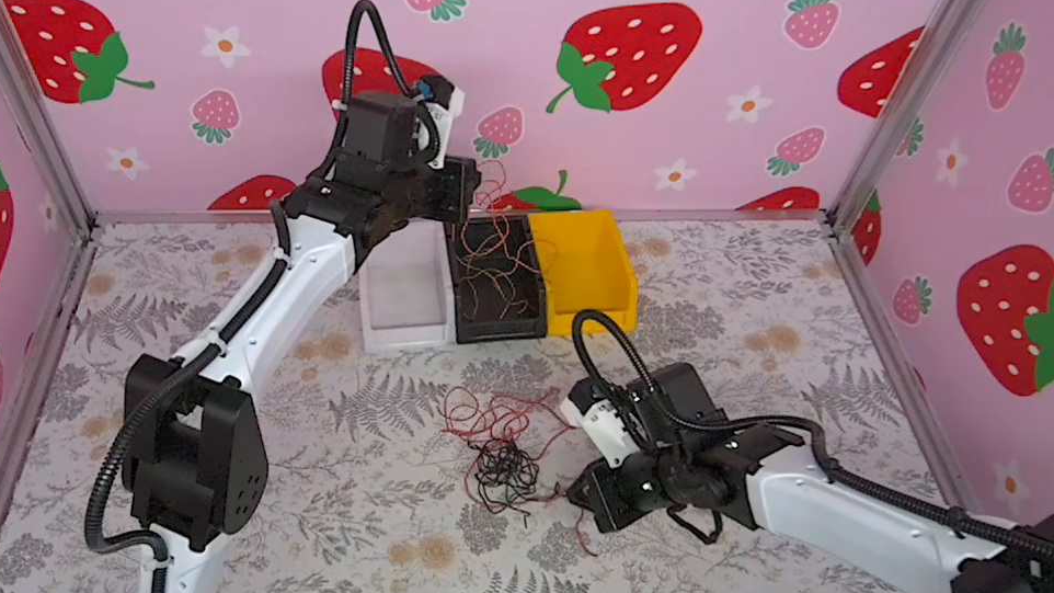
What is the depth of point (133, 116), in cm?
111.6
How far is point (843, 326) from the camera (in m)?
1.109
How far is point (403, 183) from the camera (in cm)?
78.3
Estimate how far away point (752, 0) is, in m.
1.007
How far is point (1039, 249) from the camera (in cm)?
87.5
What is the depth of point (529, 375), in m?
1.054
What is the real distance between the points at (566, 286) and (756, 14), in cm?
42.1
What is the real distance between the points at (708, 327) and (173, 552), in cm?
78.8
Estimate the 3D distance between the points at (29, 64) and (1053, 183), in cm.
122.8
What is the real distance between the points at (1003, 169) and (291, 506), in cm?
91.4
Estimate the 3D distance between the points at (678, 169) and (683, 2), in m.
0.281
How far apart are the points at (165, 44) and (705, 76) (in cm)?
72.3
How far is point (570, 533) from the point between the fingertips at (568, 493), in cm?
6.2
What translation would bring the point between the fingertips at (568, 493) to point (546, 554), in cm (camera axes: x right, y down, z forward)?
-2.2, 7.2, 1.7
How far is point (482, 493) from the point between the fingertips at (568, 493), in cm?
10.8
